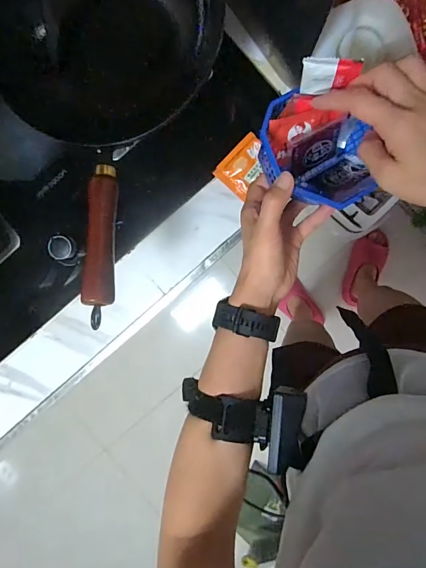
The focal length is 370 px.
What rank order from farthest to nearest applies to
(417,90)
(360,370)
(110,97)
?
(110,97) > (360,370) > (417,90)

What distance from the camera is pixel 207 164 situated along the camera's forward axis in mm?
663

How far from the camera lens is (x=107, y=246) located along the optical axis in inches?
16.99

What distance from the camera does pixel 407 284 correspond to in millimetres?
1473

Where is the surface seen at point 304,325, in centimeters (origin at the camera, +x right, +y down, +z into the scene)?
(21.7, 9.5, 88.7)

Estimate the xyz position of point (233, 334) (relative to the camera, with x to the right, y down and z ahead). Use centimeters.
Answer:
(2.0, 4.5, 35.2)

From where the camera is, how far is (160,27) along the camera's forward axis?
1.695 feet

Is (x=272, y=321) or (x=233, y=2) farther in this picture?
(x=233, y=2)

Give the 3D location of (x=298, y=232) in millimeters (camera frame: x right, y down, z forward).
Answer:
(93, -56, 393)

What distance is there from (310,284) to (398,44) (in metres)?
0.925

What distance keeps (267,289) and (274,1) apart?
0.445m

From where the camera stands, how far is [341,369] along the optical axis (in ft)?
1.421

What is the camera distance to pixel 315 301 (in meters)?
1.314

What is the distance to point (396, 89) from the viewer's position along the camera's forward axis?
27.2 cm

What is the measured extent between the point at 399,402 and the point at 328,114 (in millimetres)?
277

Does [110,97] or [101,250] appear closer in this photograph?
[101,250]

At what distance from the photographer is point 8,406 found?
0.684 m

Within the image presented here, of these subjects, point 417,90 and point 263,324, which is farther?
point 263,324

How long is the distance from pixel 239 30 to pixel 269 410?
53.6cm

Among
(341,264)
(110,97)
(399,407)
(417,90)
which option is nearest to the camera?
(417,90)

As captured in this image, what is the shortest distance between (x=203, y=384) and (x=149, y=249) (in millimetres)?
323

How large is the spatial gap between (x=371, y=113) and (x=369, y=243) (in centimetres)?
107.8

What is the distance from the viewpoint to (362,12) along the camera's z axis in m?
0.451
